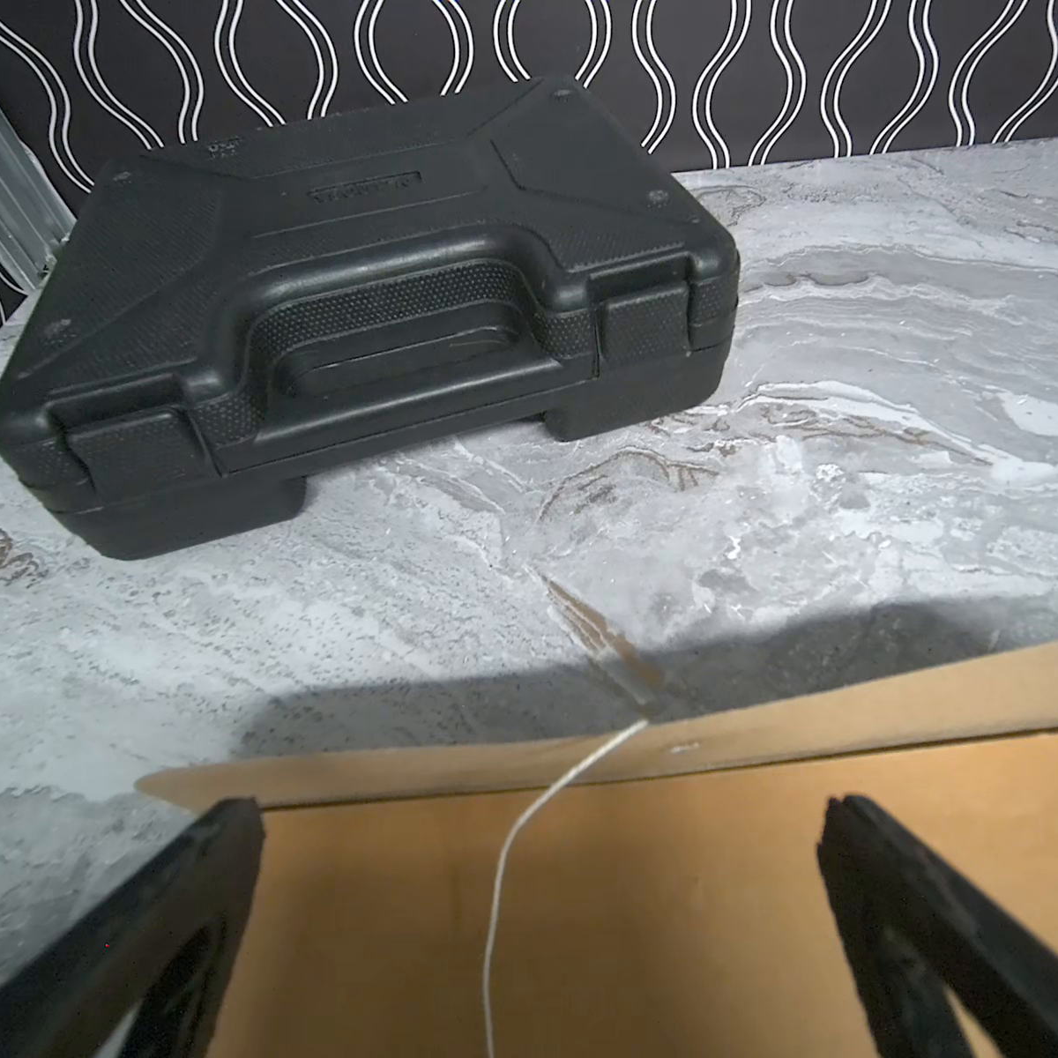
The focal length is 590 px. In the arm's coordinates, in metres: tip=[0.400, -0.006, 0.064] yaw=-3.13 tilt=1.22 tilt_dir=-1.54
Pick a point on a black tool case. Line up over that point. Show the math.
Black tool case: at (328, 292)
Where the gripper would land: (560, 904)
Gap right in the picture ~ -0.070 m
Gap up in the picture ~ 0.151 m
Picture right, in the arm's axes = (cos(yaw), sin(yaw)) = (cos(-3.13), sin(-3.13)) = (-1.000, -0.012)
Picture up, in the arm's axes = (-sin(yaw), cos(yaw)) = (0.012, -1.000)
Move = gap right * picture right + gap up * picture up = -0.070 * (-1.000, -0.012) + 0.151 * (0.012, -1.000) = (0.072, -0.150) m
Target = tip + move = (0.400, -0.006) + (0.072, -0.150) = (0.472, -0.156) m
Distance to move = sqrt(0.072**2 + (-0.150)**2) = 0.166 m
Lined up already (within 0.02 m)? 0.166 >= 0.02, so no
